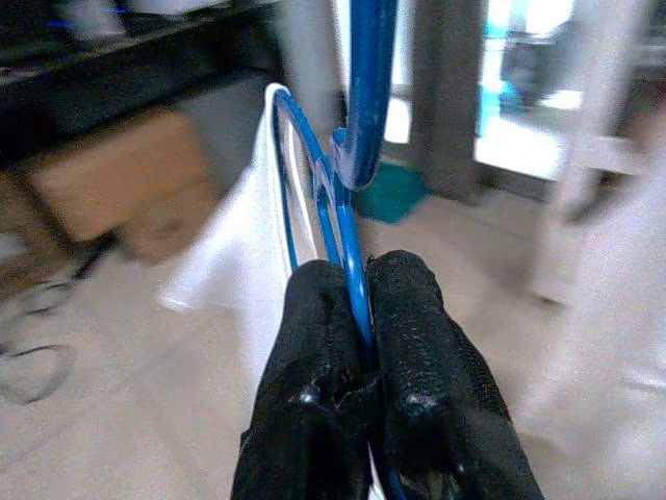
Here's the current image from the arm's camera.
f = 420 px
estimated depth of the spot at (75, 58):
101.1 cm.
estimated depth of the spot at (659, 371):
33.3 cm.
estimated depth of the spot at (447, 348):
6.4 cm.
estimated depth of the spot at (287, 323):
7.4 cm.
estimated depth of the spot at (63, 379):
105.4 cm.
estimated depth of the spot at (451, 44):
96.3 cm.
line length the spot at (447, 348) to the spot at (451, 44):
104.9 cm.
